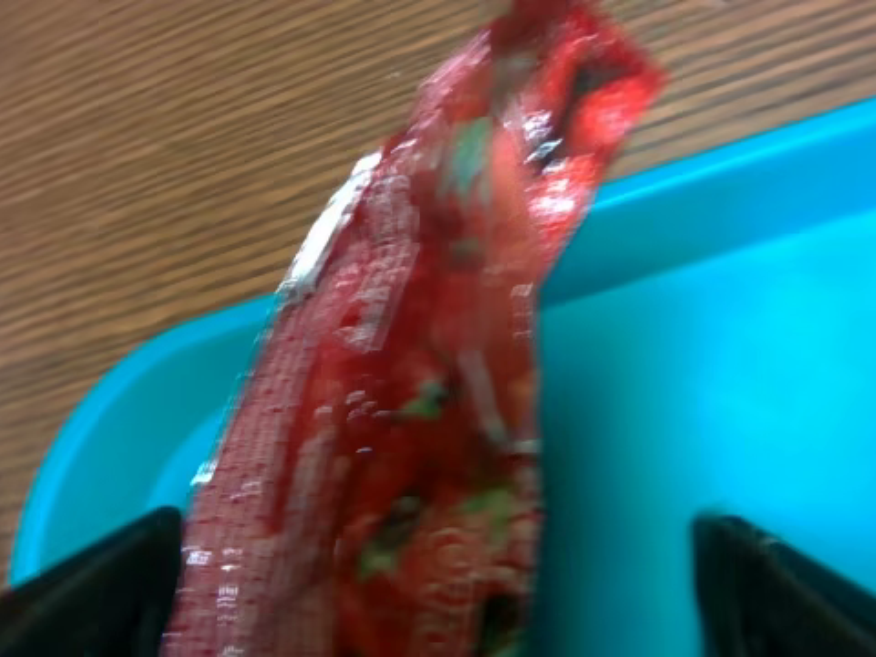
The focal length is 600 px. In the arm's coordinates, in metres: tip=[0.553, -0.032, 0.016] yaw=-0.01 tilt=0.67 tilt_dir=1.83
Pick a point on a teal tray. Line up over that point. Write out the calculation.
Teal tray: at (787, 300)
Spot straight below the gripper: (465, 524)
Offset right in the picture ≈ 0.059 m
Offset up in the picture ≈ 0.041 m
Picture right, in the arm's axes = (cos(yaw), sin(yaw)) = (cos(-0.01), sin(-0.01)) = (1.000, -0.010)
Picture up, in the arm's axes = (-sin(yaw), cos(yaw)) = (0.010, 1.000)
Move = offset right · picture right + offset up · picture up = 0.059 · (1.000, -0.010) + 0.041 · (0.010, 1.000) = (0.059, 0.040) m
Goal = tip + move = (0.553, -0.032) + (0.059, 0.040) = (0.612, 0.008) m
Length of the move = √(0.059² + 0.040²) = 0.071 m
Lined up before the move (within 0.02 m)? 0.071 ≥ 0.02, so no
